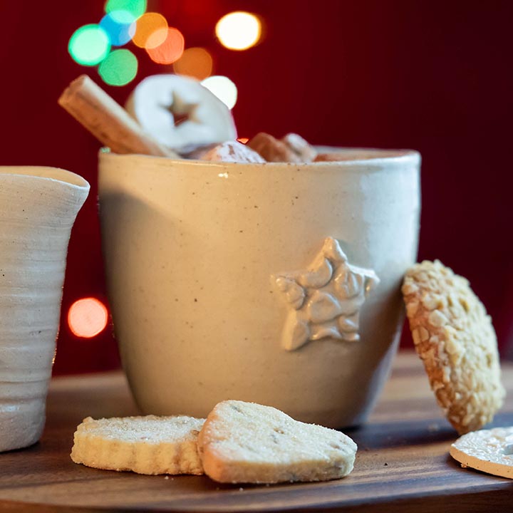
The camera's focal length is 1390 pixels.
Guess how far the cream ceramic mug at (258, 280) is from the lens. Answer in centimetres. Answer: 39.4 cm
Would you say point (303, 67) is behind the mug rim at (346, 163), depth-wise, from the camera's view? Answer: Yes
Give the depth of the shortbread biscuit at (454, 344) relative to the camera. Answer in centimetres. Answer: 39.8 cm
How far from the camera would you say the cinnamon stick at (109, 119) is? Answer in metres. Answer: 0.409 m
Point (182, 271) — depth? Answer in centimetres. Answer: 39.8 cm
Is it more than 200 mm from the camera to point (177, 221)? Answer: Yes
